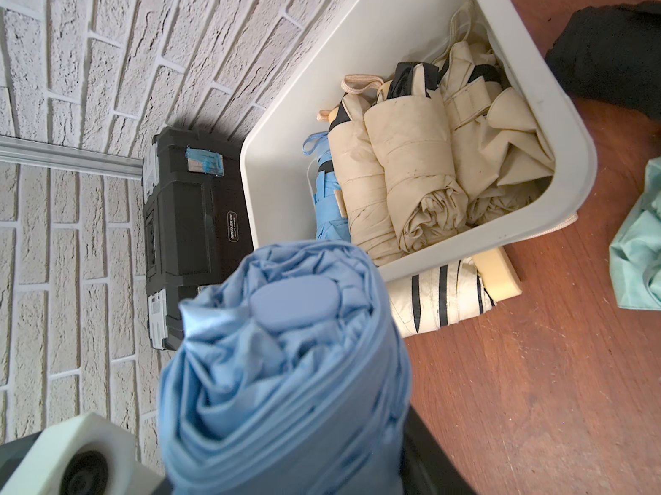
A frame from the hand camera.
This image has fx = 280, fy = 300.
side offset from the fingertips to the box seen at (573,134): 0.120 m right
end effector approach offset of the box seen at (573,134): 0.077 m
Wrist-cam up/down from the gripper axis toward the box seen at (573,134): up
